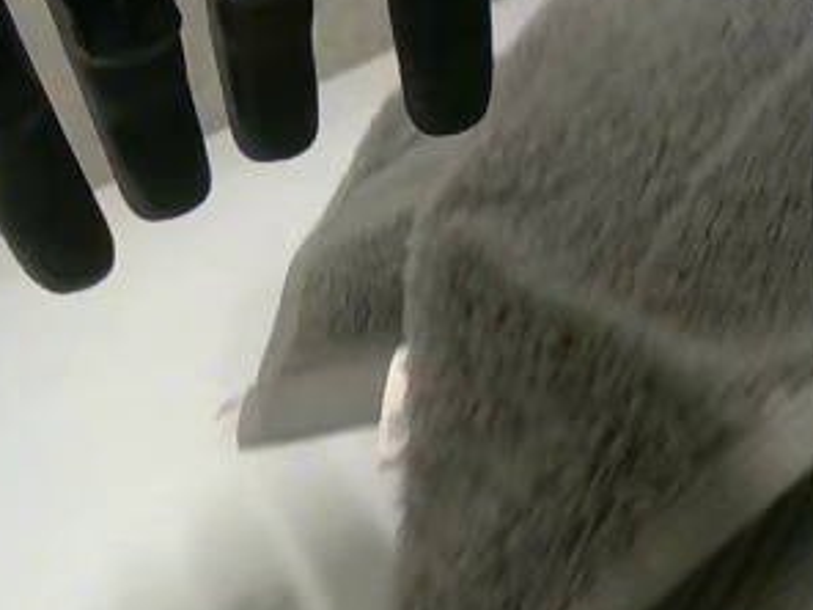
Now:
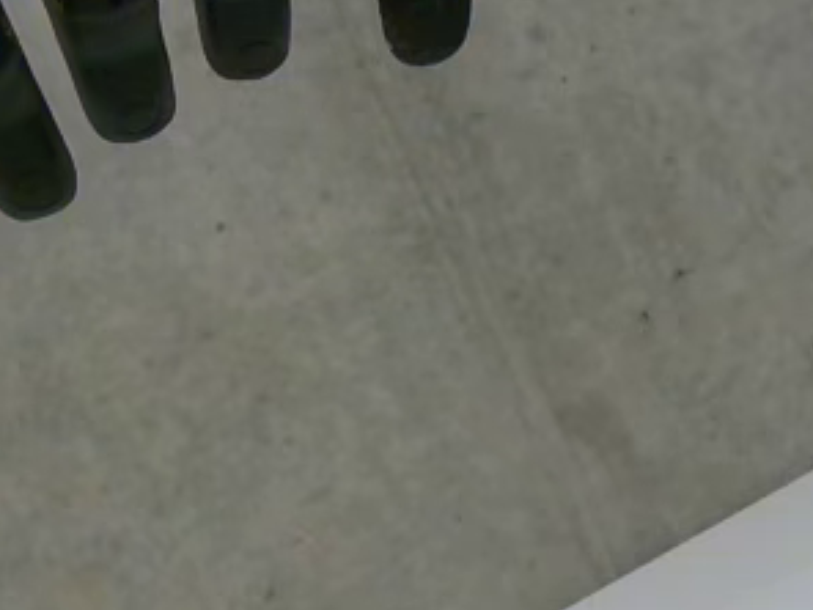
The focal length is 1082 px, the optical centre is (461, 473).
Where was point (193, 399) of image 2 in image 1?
out of view
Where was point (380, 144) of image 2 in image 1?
out of view
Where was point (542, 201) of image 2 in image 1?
out of view
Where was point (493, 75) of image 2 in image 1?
out of view
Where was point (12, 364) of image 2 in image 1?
out of view
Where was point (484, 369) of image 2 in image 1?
out of view
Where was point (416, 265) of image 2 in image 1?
out of view
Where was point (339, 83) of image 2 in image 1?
out of view
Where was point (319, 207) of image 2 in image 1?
out of view
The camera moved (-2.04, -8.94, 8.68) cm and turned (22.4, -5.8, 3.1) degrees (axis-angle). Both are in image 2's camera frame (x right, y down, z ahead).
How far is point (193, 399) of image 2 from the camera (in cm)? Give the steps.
Same point in image 1: out of view, so can't triangulate
Depth by eye: about 66.0 cm
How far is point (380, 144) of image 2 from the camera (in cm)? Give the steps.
Same point in image 1: out of view, so can't triangulate
Depth by eye: about 68.7 cm
